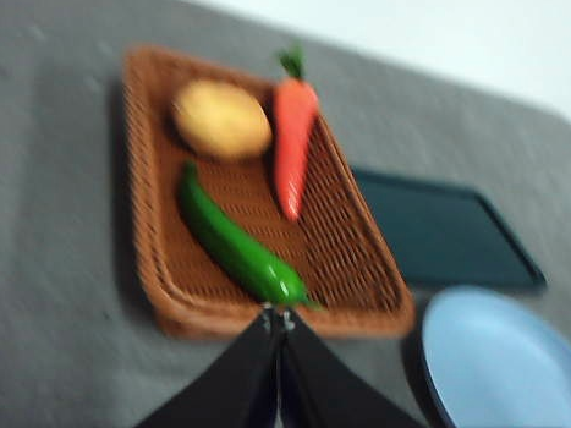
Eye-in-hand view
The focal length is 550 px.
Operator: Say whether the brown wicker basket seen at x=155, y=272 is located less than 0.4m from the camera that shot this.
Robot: yes
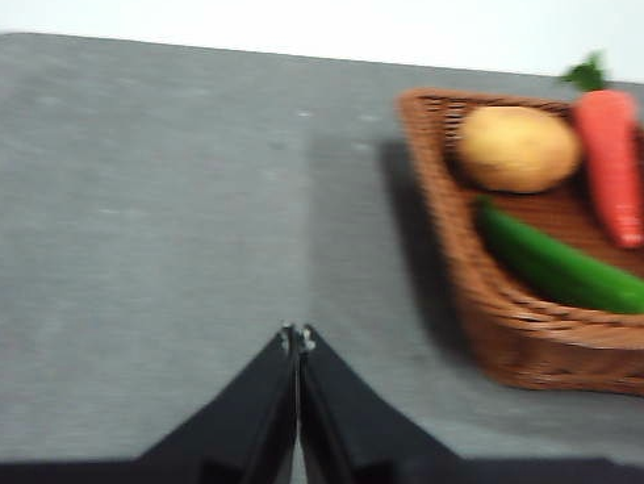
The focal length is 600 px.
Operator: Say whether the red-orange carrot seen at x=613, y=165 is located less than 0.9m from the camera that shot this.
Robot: yes
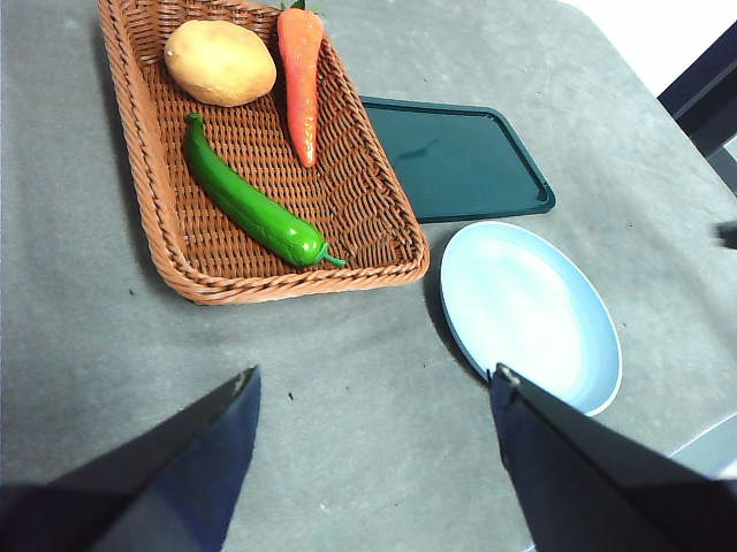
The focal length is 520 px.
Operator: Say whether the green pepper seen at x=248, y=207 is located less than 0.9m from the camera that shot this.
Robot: yes
